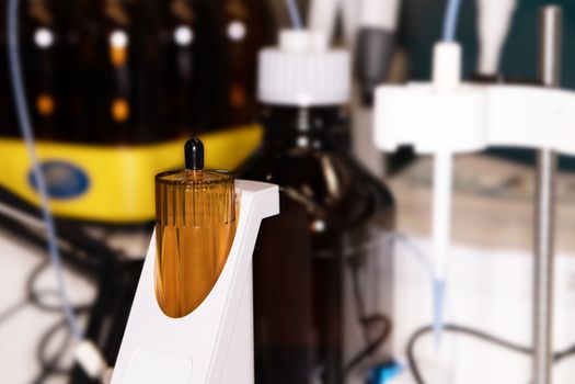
Query: So how far away from us is the dark brown bottle neck at (307, 128) in this picture?
Result: Around 0.661m.
Query: What does the dark brown bottle neck at (307, 128) measure lengthwise?
Result: Around 0.047m.
Query: Work out how far the amber glass vial is from the camera's viewpoint.
Result: Around 0.473m.
Query: Jaw opening for the white bottle cap at (303, 71)?
Result: Around 0.048m.
Query: The amber glass vial: how wide?
Result: Around 0.030m.
